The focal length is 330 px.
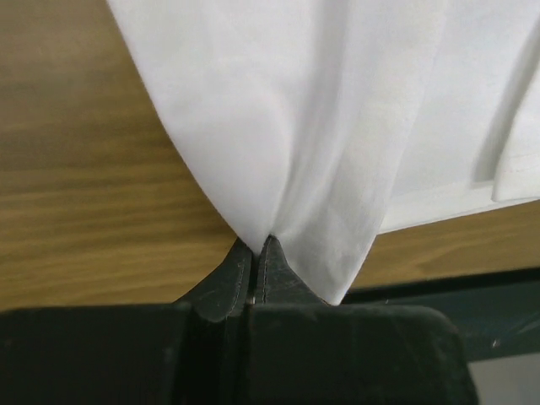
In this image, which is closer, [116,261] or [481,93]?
[481,93]

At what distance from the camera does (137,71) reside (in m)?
0.098

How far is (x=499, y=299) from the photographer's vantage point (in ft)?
0.735

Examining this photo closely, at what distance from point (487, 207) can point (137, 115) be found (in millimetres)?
162

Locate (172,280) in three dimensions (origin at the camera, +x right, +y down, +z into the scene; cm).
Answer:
(-5.1, 3.8, 17.0)

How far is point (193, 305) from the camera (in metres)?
0.075

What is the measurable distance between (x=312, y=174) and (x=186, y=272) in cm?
8.2

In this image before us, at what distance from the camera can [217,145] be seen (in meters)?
0.124

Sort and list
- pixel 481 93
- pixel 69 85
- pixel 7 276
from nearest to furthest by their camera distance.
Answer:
1. pixel 69 85
2. pixel 481 93
3. pixel 7 276

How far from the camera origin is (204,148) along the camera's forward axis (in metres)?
0.123

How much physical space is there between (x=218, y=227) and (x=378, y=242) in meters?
0.081

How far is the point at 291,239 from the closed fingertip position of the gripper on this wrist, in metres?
0.016

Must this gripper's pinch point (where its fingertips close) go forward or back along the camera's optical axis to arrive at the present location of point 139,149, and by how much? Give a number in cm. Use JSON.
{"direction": "back", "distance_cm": 3.4}

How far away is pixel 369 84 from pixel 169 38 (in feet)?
0.224

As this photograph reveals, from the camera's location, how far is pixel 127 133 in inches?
4.36

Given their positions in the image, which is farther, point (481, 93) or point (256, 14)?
point (481, 93)

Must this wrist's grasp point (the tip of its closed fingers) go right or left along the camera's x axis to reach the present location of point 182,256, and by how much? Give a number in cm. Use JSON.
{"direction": "left", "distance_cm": 3.7}

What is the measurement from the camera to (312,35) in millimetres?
104

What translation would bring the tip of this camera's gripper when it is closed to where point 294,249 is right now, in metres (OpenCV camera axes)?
(0.017, 0.004, 0.009)

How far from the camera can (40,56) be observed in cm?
9.1

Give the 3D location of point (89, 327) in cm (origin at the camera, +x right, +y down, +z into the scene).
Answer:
(-1.8, 1.2, 3.2)

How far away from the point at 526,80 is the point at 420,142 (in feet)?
0.134

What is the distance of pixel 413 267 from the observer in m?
0.189

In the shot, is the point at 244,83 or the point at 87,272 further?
the point at 87,272

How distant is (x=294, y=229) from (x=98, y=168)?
3.30 inches

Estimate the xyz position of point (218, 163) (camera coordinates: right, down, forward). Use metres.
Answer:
(-0.021, -0.017, 0.128)

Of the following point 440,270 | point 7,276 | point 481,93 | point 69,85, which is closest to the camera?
point 69,85
